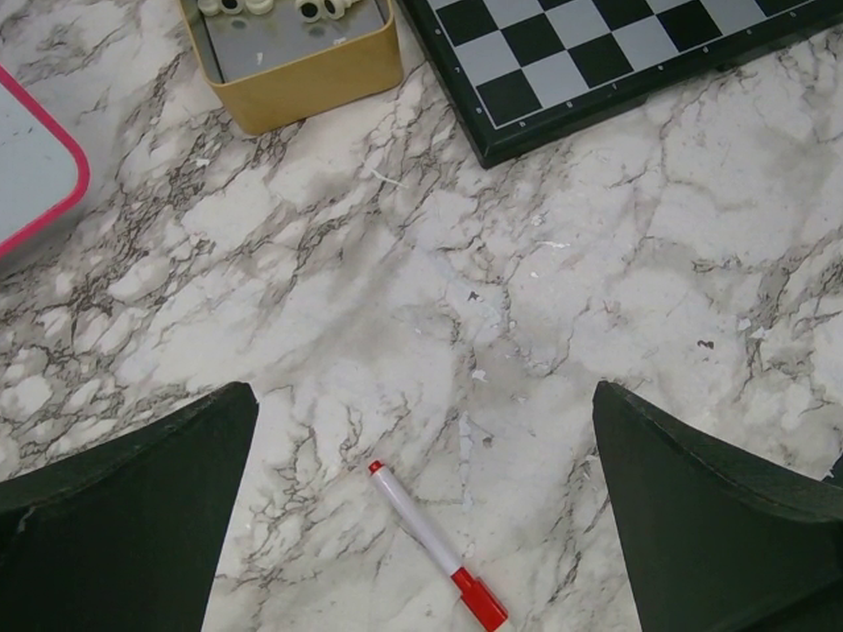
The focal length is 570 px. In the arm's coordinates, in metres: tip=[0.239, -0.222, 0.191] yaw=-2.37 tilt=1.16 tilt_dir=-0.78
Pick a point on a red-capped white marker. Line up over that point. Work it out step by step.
Red-capped white marker: at (478, 598)
Spot straight below the gripper: (446, 446)
Error right in the picture ≈ 0.017 m
Error up in the picture ≈ -0.076 m
Picture right, in the arm's axes = (cos(yaw), sin(yaw)) = (cos(-2.37), sin(-2.37)) = (-0.717, -0.697)
Picture up, in the arm's axes = (-sin(yaw), cos(yaw)) = (0.697, -0.717)
Move = error right × picture right + error up × picture up = 0.017 × (-0.717, -0.697) + (-0.076) × (0.697, -0.717) = (-0.065, 0.043) m
New position = tip + move = (0.239, -0.222) + (-0.065, 0.043) = (0.174, -0.179) m
Length of the move = √((-0.065)² + 0.043²) = 0.078 m
Lined up already (within 0.02 m)? 0.078 ≥ 0.02, so no
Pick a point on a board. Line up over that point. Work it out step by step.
Board: at (548, 63)
Spot straight below the gripper: (446, 446)
Error right in the picture ≈ 0.066 m
Error up in the picture ≈ 0.231 m
Picture right, in the arm's axes = (cos(yaw), sin(yaw)) = (cos(-2.37), sin(-2.37)) = (-0.717, -0.697)
Picture up, in the arm's axes = (-sin(yaw), cos(yaw)) = (0.697, -0.717)
Move = error right × picture right + error up × picture up = 0.066 × (-0.717, -0.697) + 0.231 × (0.697, -0.717) = (0.114, -0.212) m
New position = tip + move = (0.239, -0.222) + (0.114, -0.212) = (0.353, -0.434) m
Length of the move = √(0.114² + (-0.212)²) = 0.241 m
Lined up already (within 0.02 m)? 0.241 ≥ 0.02, so no
